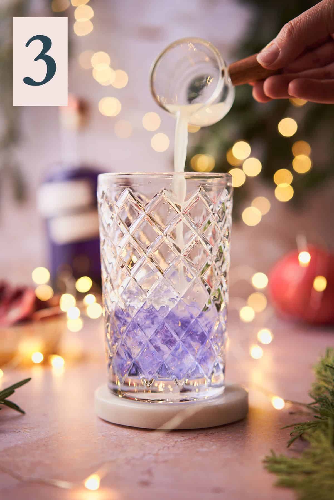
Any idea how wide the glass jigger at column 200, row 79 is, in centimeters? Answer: It measures about 6.1 cm.
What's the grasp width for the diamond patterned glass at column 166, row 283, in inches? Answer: It's about 3.1 in across.
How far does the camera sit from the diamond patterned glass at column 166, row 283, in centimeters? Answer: 51.2 cm from the camera.
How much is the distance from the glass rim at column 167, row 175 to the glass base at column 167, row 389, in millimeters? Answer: My estimate is 139 mm.
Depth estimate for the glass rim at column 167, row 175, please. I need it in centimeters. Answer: 50.9 cm or so.
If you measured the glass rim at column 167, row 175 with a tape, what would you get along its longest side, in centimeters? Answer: It comes to about 8.6 cm.
